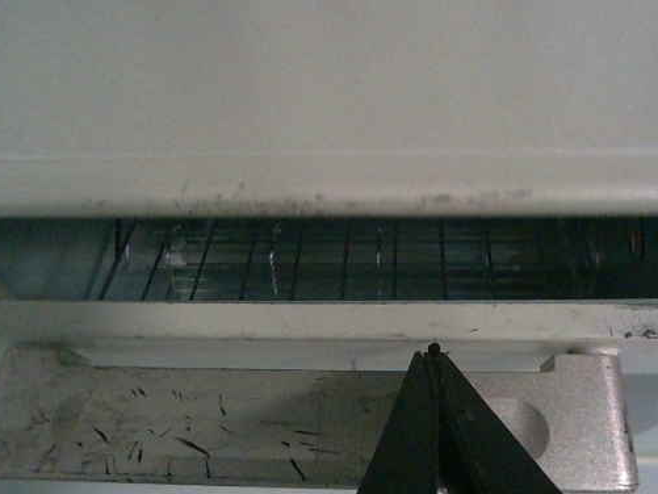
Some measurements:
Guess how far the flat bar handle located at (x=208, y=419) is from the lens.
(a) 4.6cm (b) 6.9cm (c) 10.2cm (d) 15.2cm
(c) 10.2cm
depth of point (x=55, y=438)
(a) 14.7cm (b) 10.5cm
(b) 10.5cm
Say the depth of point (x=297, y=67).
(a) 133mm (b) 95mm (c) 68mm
(a) 133mm
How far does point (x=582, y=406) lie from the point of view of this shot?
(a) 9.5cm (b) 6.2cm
(a) 9.5cm
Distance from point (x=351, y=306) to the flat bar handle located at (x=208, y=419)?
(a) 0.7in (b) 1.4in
(b) 1.4in
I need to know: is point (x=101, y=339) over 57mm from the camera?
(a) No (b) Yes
(b) Yes
